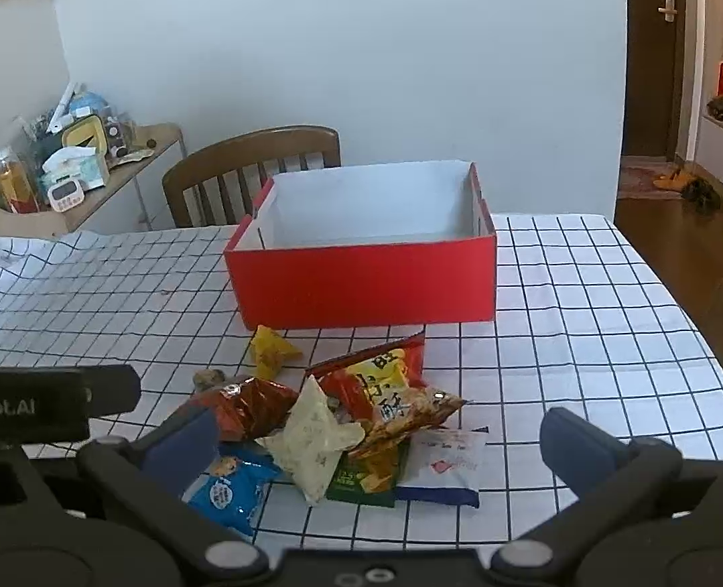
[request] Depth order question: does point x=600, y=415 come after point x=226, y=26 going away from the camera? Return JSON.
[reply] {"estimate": false}
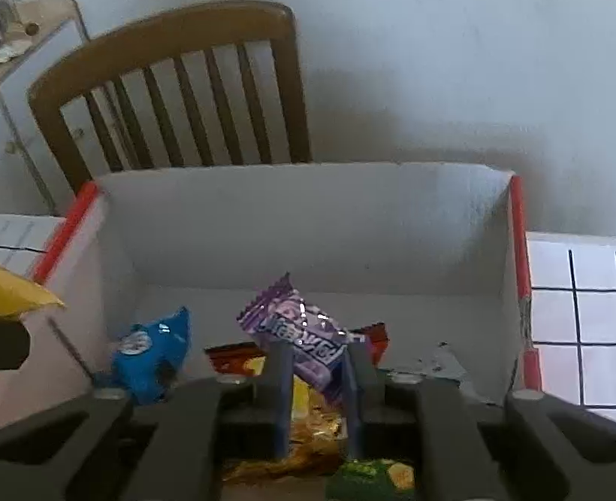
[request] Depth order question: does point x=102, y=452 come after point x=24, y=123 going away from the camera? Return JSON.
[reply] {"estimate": false}
